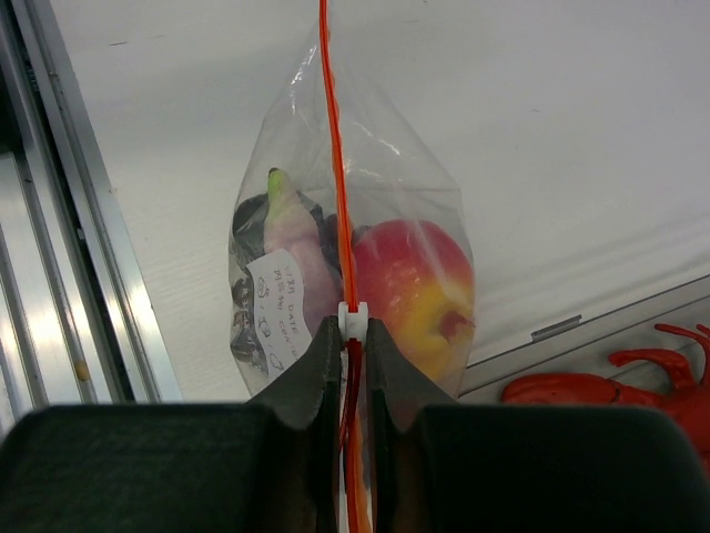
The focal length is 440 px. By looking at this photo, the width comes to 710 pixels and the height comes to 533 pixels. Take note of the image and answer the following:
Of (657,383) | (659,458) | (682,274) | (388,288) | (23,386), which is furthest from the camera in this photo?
(682,274)

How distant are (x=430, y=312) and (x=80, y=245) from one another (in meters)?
0.283

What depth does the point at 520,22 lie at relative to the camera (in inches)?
17.82

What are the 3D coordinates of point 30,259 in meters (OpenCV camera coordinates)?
(-0.248, -0.009, 0.324)

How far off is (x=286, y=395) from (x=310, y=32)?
16.35 inches

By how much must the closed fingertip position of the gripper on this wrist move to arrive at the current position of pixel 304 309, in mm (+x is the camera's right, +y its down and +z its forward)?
(-22, -3, 40)

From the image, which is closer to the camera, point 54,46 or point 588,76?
point 54,46

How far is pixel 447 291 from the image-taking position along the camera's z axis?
0.219m

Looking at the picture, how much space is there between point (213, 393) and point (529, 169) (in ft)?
1.106

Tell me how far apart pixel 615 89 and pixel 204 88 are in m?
0.409

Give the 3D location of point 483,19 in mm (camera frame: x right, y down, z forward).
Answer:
(128, -261, 446)

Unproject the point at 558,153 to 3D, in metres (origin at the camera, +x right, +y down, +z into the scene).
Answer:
(0.192, -0.113, 0.416)

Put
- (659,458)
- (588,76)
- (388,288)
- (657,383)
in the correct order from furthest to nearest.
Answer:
(588,76)
(657,383)
(388,288)
(659,458)

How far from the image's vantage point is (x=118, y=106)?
366 millimetres

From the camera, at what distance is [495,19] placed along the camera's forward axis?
1.472 ft

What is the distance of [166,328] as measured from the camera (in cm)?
32.5

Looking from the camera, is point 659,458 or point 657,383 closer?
point 659,458

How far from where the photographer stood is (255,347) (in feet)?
0.726

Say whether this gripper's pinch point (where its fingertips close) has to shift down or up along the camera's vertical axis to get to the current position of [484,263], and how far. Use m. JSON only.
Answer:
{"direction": "up", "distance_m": 0.026}

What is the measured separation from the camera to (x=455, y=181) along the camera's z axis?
1.282 ft

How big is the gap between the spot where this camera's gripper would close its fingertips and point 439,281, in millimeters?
83

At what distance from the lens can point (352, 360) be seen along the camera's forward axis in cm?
13.1

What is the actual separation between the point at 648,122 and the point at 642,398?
11.23 inches

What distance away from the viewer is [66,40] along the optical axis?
37.6 centimetres

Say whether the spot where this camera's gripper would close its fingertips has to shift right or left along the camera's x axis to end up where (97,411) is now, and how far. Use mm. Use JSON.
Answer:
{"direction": "left", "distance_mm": 19}

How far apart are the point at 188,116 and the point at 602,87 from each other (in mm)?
411

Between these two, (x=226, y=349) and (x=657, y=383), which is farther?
(x=657, y=383)
